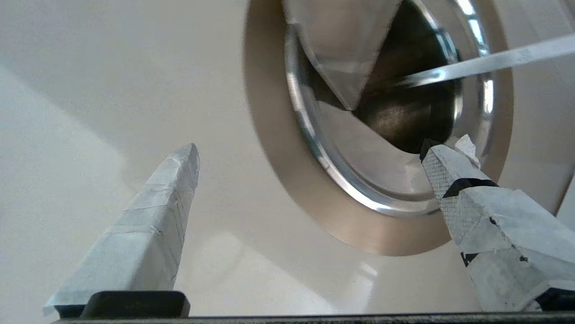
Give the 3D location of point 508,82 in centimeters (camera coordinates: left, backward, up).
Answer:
(-25.2, -32.9, 9.3)

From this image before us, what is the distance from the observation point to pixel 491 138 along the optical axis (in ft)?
1.025

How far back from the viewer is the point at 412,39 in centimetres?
28.1

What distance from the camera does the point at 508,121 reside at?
328mm

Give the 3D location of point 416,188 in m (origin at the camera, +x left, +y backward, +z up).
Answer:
(-0.114, -0.259, -0.023)

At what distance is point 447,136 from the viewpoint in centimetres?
29.1

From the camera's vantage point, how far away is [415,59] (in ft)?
0.933

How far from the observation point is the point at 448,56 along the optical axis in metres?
0.291

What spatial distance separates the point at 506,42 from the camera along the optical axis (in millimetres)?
320

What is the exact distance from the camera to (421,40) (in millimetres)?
283

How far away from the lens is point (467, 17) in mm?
292
